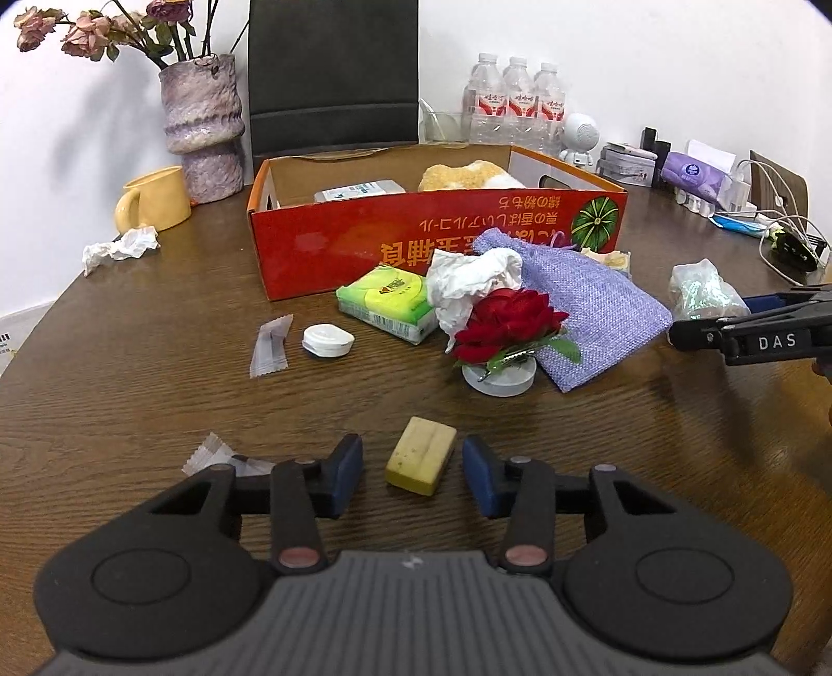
Q: Pulled directly away from the camera, would the green tissue packet located at (x=387, y=301) lead the way ahead of the yellow ceramic mug?
A: no
Q: If the lens is focused on the mottled purple vase, should I tell the photographer to turn the focus farther or nearer to sharpen the yellow rectangular soap bar?
A: nearer
Q: To slide the crumpled white tissue to the nearest side edge of the photo, which way should it move, right or left?
A: left
Q: Someone behind the camera is looking at the yellow rectangular soap bar. Which way should they turn their head to see the crumpled white tissue, right or left?
A: left
Q: After rotating the picture a whole turn, is the yellow ceramic mug on the right or left of the green tissue packet located at (x=387, y=301)?
A: left
Q: To guide a person at the camera from the yellow ceramic mug to the green tissue packet located at (x=387, y=301), do I say go left or right?
A: right
